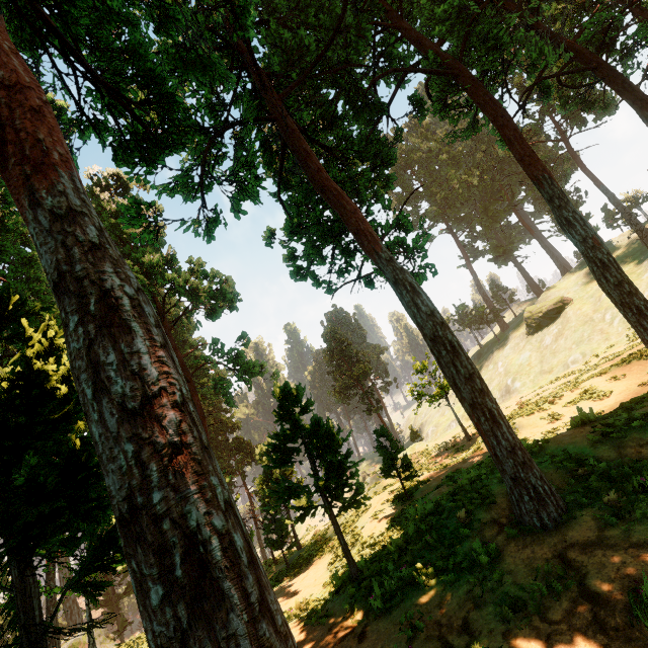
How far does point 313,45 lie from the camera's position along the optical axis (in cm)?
1159

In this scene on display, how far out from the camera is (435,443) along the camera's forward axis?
34.9 meters

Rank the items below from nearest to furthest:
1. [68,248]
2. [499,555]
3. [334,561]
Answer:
[68,248]
[499,555]
[334,561]

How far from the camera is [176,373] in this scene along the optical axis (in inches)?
75.3

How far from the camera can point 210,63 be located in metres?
6.41

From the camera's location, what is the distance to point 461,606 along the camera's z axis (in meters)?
6.37

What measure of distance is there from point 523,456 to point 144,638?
2696 cm

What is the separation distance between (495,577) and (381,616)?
9.77 ft

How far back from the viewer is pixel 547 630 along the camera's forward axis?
16.3 feet

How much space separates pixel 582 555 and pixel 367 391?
139 feet

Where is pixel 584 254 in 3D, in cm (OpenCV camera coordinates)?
(881, -234, 1095)

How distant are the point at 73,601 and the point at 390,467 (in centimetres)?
4866

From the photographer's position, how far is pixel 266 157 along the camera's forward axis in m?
14.8

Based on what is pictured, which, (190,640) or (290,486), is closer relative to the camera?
(190,640)

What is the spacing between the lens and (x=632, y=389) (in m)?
14.1

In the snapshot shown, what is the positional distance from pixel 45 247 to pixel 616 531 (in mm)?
9130

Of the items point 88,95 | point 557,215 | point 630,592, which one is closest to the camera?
point 630,592

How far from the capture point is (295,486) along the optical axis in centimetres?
1048

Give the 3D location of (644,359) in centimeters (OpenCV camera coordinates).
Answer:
(1613, 181, 1631)

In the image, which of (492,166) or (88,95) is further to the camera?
(492,166)

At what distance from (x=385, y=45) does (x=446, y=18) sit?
2.21 meters

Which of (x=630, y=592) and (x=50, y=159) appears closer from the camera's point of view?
(x=50, y=159)

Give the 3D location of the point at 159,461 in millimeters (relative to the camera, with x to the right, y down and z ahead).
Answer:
(-788, 657, 1552)
